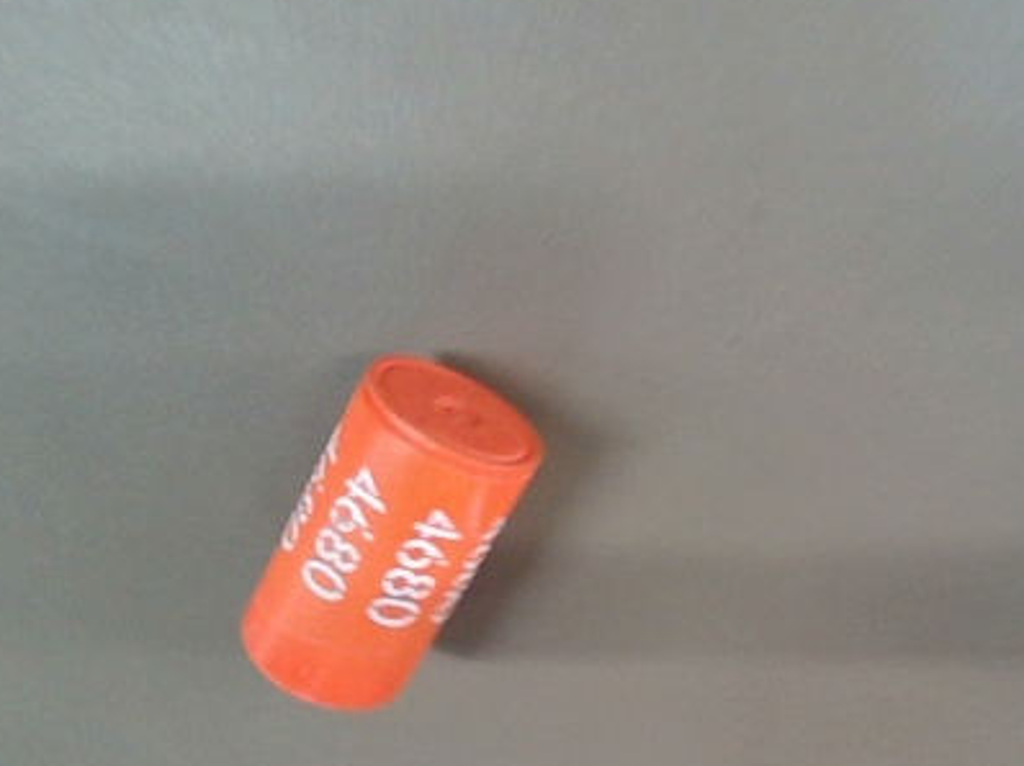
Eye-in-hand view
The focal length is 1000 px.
the orange cylinder at (425, 463) end-to-end length: 9 centimetres
width of the orange cylinder at (425, 463): 4 centimetres
the orange cylinder at (425, 463) camera distance: 22 centimetres
